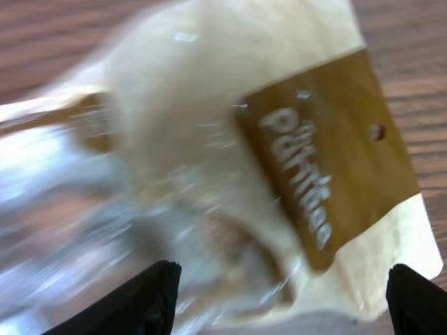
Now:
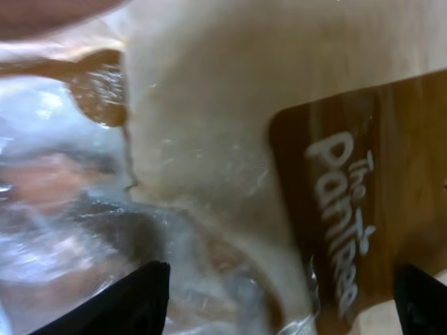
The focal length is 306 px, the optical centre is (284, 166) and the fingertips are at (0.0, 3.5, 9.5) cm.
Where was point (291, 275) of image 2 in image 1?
[276, 224]
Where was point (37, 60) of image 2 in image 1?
[38, 114]
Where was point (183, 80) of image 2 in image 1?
[158, 99]
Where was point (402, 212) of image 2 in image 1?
[347, 163]
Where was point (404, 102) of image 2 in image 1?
[321, 80]
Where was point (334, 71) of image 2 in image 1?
[265, 67]
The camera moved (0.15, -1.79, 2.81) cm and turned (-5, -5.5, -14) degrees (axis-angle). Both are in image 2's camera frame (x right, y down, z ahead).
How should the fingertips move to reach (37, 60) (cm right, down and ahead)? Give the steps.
Same point in image 1: (38, 114)
Lens distortion: small
With the camera's turn undone = (38, 114) rotated by (5, 5.5, 14) degrees = (99, 38)
Disparity in x = 99 − 37 = 62 px
Pixels from centre = 99 − 284 = -185 px
Depth = (focal length × move right − pixels from centre × move ahead) / disparity = (306 × 0.15 − (-185) × 2.81) / 62 = (45.9 − (-519.85)) / 62 = 565.75 / 62 = 9.1 cm
Right of the camera = (x − centre x) × depth / focal length = (37 − 284) × 9.1 / 306 = -7.3 cm
Down from the camera = (y − centre y) × depth / focal length = (60 − 166) × 9.1 / 306 = -3.2 cm
From the fingertips = (right, down, depth) − fingertips = (-7.3, -3.2, 9.1) − (0.0, 3.5, 9.5) = (-7.3, -6.7, -0.4) cm
Would closing now pinch that exact spot? no
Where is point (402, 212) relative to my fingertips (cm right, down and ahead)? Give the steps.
Same point in image 1: (347, 163)
Lens distortion: small
With the camera's turn undone = (347, 163) rotated by (5, 5.5, 14) degrees = (380, 155)
Disparity in y = 155 − 212 = -57 px
Pixels from centre = 155 − 166 = -11 px
Depth = (focal length × move down − pixels from centre × move ahead) / disparity = (306 × (-1.79) − (-11) × 2.81) / (-57) = (-547.74 − (-30.91)) / (-57) = -516.83 / (-57) = 9.1 cm
Right of the camera = (x − centre x) × depth / focal length = (402 − 284) × 9.1 / 306 = 3.5 cm
Down from the camera = (y − centre y) × depth / focal length = (212 − 166) × 9.1 / 306 = 1.4 cm
From the fingertips = (right, down, depth) − fingertips = (3.5, 1.4, 9.1) − (0.0, 3.5, 9.5) = (3.5, -2.1, -0.4) cm
Would closing now pinch that exact spot? no
